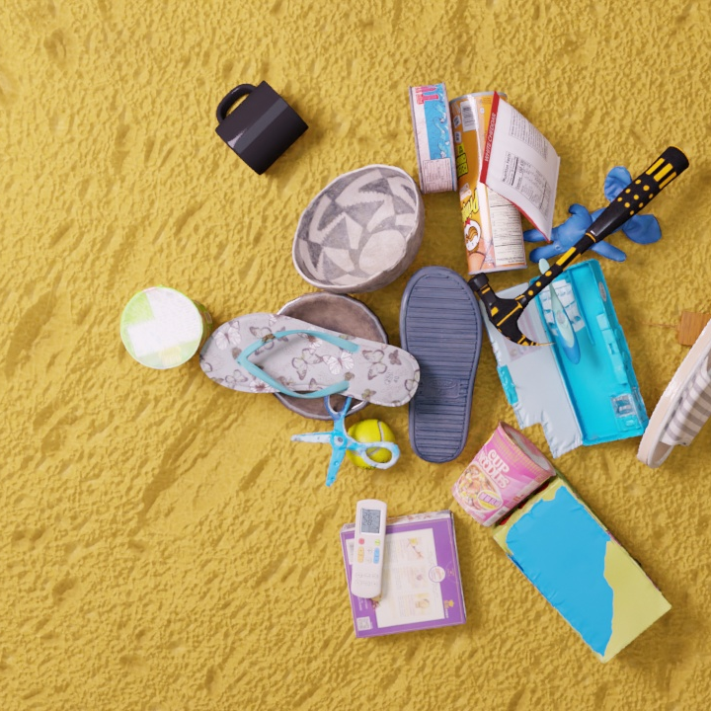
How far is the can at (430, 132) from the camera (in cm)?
110.1
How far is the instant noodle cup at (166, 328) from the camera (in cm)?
112.5
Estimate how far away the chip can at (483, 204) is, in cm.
113.2
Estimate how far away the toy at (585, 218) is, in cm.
114.2
